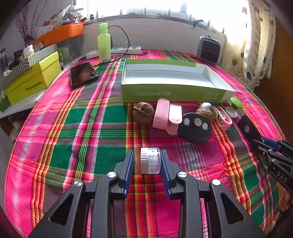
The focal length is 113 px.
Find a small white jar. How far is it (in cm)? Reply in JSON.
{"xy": [150, 163], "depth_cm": 9.8}
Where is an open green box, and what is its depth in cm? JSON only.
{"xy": [172, 94], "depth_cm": 18.3}
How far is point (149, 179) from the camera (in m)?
0.110
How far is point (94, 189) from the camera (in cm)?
6.0
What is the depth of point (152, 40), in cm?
52.9
